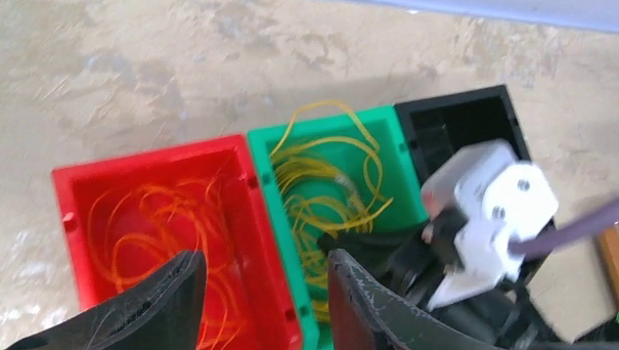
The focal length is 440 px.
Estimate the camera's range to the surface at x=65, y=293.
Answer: ~0.300 m
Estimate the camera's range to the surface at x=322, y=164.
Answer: ~0.378 m
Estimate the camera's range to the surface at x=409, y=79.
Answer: ~0.458 m
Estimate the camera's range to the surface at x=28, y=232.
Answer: ~0.299 m
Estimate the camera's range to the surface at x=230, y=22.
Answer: ~0.397 m
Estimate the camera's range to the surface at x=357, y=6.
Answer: ~0.454 m
